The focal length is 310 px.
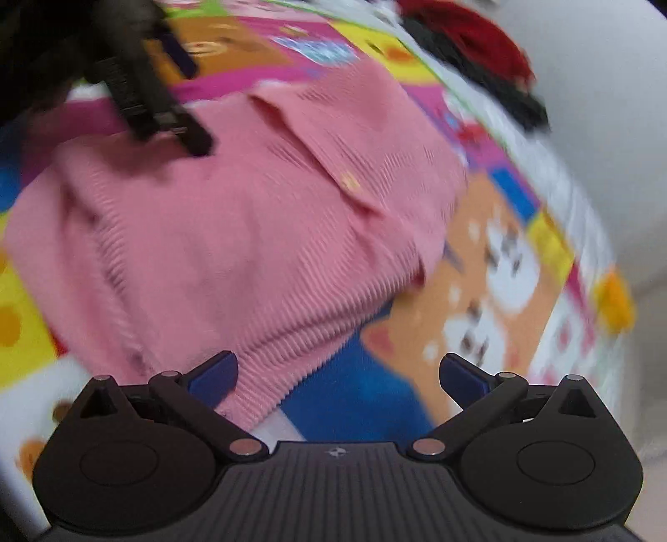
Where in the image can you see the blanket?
(479,292)

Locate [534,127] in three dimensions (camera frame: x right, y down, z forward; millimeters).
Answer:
(636, -500, 762)

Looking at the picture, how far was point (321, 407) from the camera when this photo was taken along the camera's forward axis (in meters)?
0.176

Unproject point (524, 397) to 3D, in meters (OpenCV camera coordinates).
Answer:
(0.054, 0.033, 0.073)

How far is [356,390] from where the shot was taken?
0.188m

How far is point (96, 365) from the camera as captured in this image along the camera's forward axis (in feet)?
0.399

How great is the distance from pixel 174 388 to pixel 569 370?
13.86 inches

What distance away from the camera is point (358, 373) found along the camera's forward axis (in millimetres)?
195

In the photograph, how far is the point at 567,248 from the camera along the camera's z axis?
0.391 metres

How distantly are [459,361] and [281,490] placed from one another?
92 mm

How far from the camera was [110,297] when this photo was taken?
136 mm

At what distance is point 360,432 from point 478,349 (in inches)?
5.12

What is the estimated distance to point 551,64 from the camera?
752mm

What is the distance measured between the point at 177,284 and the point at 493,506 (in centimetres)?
16.4

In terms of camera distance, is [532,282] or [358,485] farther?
[532,282]

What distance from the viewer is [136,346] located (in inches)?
5.16

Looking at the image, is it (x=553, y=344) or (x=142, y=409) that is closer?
(x=142, y=409)

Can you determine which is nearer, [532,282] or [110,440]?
[110,440]
